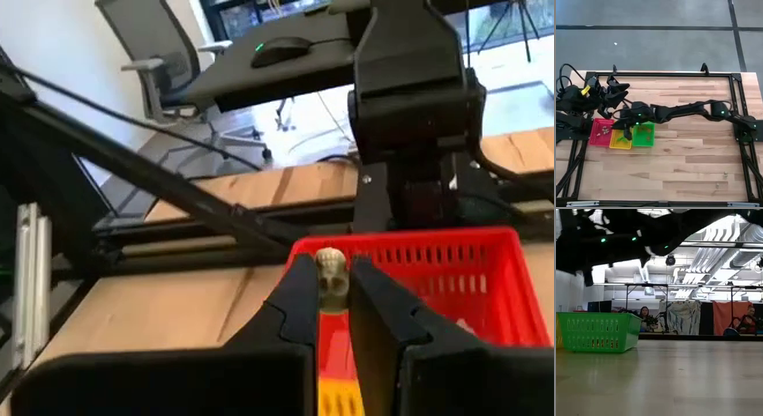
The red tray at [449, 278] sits 26.0 cm from the camera.
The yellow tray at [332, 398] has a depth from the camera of 19.0 cm.
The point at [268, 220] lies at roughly 34.9 cm from the camera.
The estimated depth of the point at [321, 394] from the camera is 19.0 cm.
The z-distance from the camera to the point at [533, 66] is 235.1 cm.
